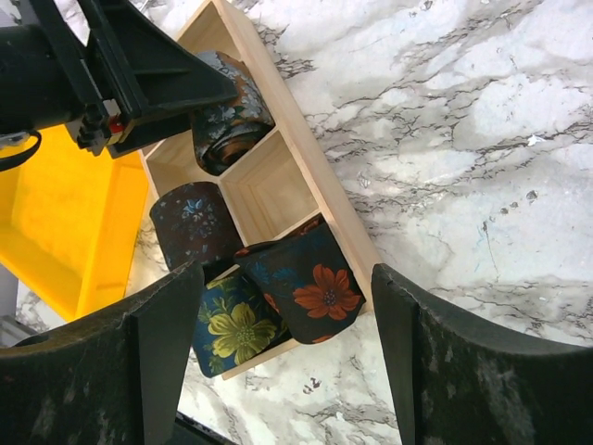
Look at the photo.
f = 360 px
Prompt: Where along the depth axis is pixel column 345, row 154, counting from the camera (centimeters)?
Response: About 31.4 centimeters

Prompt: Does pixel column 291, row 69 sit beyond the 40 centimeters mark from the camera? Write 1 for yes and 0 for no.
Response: 0

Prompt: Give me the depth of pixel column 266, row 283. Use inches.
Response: About 9.6 inches

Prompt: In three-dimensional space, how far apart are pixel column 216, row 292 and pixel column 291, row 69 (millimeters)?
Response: About 220 millimeters

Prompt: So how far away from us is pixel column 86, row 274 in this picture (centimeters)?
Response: About 40.6 centimeters

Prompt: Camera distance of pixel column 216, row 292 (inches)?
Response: About 10.4 inches

